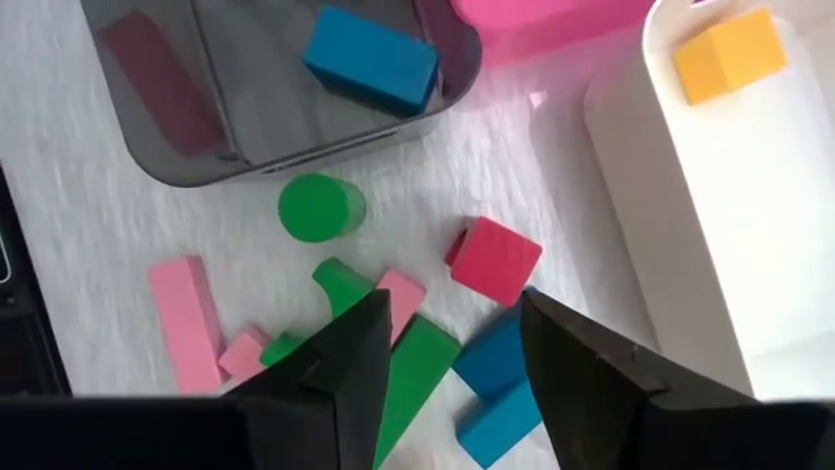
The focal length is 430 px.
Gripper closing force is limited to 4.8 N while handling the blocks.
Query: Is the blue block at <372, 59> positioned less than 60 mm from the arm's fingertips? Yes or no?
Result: No
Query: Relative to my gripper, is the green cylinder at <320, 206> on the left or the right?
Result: left
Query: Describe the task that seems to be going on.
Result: Sorting coloured blocks into containers.
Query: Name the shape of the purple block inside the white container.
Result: The block there is yellow-orange, not purple; it looks like a cube.
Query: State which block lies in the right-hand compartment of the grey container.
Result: A blue rectangular block.
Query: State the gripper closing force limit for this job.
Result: 4.8 N
